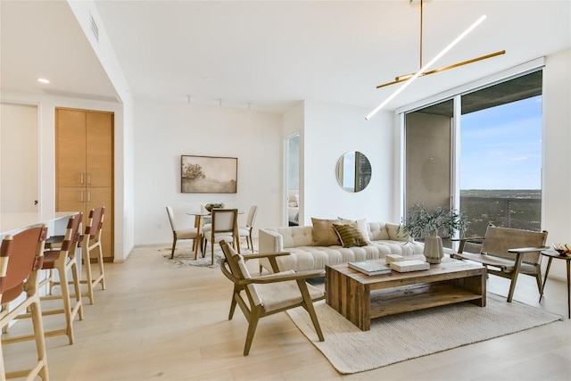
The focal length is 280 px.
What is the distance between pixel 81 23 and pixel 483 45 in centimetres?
439

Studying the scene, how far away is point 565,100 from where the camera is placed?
142 inches

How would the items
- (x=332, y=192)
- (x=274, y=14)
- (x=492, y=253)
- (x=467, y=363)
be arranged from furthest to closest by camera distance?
(x=332, y=192), (x=492, y=253), (x=274, y=14), (x=467, y=363)

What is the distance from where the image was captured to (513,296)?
3.08 metres

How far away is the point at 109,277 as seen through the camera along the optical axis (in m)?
3.73

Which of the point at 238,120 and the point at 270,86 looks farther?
the point at 238,120

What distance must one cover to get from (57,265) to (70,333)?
1.75ft

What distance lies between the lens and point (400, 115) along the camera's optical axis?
6.32 m

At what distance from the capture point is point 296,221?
6.27 meters

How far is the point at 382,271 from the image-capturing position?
2574 mm

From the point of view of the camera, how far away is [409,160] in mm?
6234

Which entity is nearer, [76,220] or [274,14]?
[76,220]

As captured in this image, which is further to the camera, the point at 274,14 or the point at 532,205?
the point at 532,205

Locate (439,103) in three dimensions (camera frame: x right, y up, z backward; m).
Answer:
(3.06, 1.74, -5.48)

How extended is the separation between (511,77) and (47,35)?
5843 mm

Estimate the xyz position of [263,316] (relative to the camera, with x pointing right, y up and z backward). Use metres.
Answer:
(-0.16, -0.93, -2.04)

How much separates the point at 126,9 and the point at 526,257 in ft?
16.8

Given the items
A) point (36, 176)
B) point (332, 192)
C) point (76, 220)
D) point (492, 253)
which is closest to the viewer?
point (76, 220)

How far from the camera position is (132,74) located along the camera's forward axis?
441 centimetres

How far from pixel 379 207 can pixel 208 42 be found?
476cm

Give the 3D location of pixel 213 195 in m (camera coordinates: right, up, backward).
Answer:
(-1.65, -0.12, -6.33)

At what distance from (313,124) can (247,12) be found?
3.04 metres

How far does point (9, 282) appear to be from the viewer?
4.42 feet
